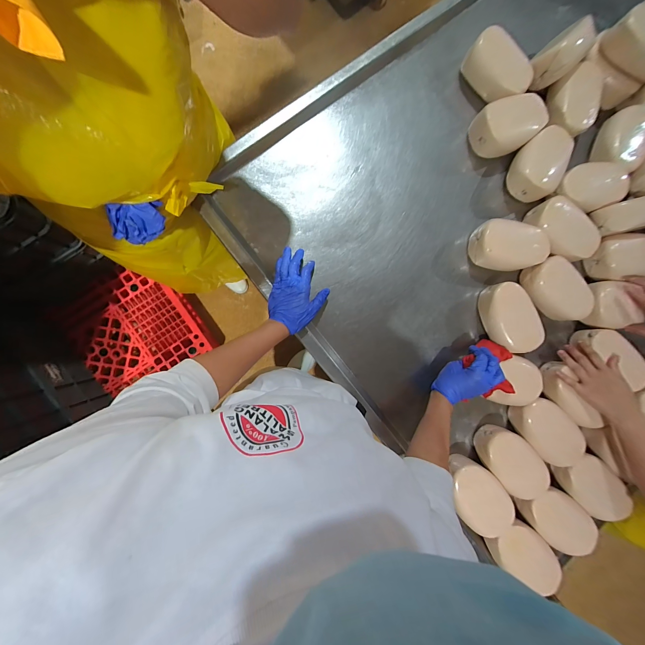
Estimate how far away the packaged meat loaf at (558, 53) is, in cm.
58.6
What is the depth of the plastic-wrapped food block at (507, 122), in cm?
60.4
